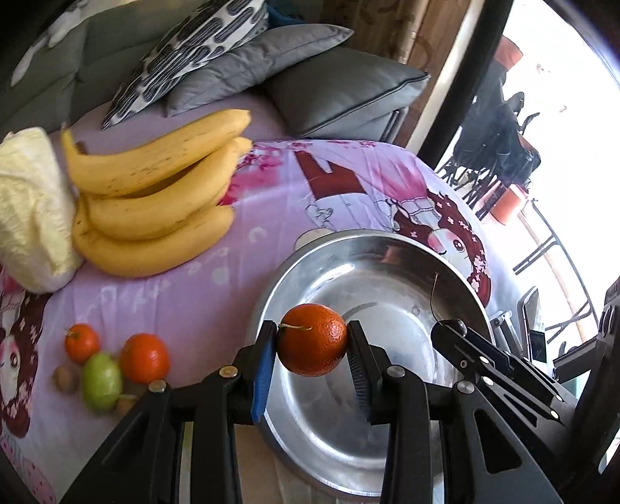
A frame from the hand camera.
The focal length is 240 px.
Query: Kindly provide the distance between the spot at 511,276 and the pink printed bedsheet at 271,217. (Unit: metres)
Result: about 0.373 m
Query: Kindly provide the distance between the spot at 263,392 and the spot at 322,322. (Unit: metres)
Result: about 0.042 m
Query: Kindly provide the distance between the spot at 375,195 and the spot at 210,248. (Unit: metres)
Result: about 0.227 m
Query: Kindly provide the distance between the spot at 173,328 and the spot at 281,199. (Unit: metres)
Result: about 0.185 m
